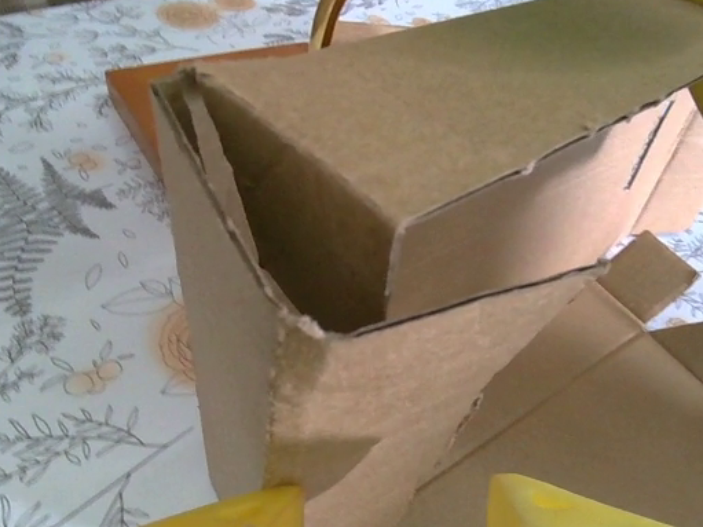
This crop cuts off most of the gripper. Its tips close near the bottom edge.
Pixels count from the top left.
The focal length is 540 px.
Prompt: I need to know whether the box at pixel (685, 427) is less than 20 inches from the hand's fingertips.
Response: Yes

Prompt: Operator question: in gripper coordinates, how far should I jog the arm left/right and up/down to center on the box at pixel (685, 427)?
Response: 4.8 inches right and 2.7 inches down

